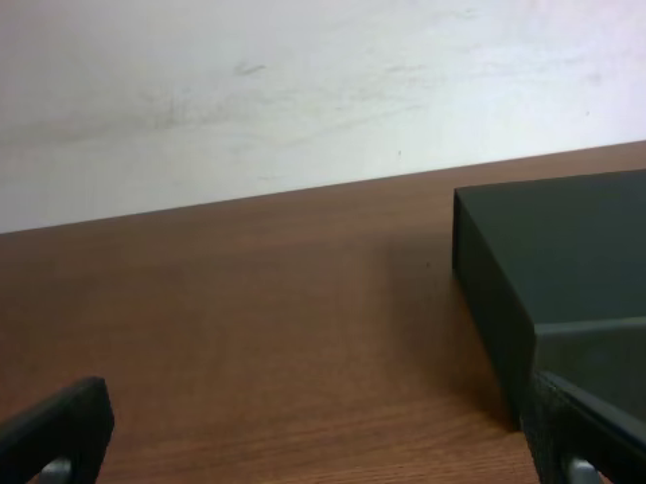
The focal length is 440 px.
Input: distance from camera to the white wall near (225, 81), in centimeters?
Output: 55.1
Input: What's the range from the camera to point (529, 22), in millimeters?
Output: 541
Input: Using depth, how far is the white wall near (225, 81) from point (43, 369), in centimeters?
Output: 37.9
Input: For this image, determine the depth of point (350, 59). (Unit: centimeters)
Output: 54.9
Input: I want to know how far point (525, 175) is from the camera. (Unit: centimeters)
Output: 58.1
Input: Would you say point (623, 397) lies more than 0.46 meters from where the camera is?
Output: nope
